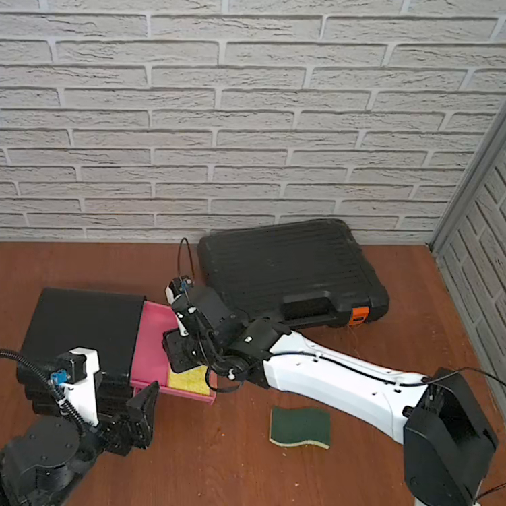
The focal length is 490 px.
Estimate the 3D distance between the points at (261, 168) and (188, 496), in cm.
71.4
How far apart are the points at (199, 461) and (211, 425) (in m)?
0.073
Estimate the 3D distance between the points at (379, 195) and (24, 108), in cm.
82.9
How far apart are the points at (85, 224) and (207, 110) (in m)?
0.426
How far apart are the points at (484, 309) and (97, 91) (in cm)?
96.0
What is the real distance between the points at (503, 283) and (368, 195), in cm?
34.6
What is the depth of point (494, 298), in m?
1.052
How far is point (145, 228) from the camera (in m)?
1.248
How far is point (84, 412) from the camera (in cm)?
59.8
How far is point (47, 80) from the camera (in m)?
0.956
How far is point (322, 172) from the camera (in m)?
1.121
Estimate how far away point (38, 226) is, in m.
1.235
